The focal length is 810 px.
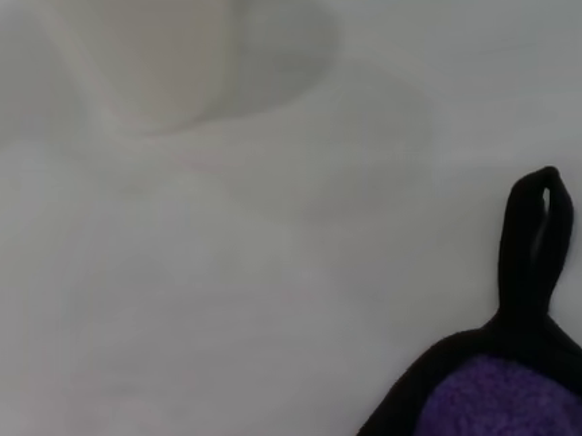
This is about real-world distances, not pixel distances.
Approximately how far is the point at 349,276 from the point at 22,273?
0.309 feet

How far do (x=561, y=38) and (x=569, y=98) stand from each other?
0.025m

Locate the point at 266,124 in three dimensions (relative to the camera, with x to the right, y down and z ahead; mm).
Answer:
(-8, -30, 258)

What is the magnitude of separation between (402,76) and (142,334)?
114 millimetres

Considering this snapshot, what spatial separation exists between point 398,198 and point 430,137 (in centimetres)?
2.4

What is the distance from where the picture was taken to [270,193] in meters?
0.244

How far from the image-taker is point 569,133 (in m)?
0.237

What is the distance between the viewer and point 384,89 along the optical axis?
25.8 centimetres

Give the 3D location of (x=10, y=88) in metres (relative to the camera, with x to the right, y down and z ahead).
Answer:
(-0.096, -0.045, 0.283)

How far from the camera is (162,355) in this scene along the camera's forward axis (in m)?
0.214

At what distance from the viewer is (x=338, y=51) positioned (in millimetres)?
270

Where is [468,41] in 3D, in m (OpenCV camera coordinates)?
(0.058, -0.058, 0.263)

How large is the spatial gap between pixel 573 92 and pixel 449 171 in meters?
0.047

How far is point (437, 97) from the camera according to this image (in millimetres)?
253

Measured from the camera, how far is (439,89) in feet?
0.835

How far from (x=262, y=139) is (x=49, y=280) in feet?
0.249

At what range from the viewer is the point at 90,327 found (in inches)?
8.80

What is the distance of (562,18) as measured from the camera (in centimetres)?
26.2
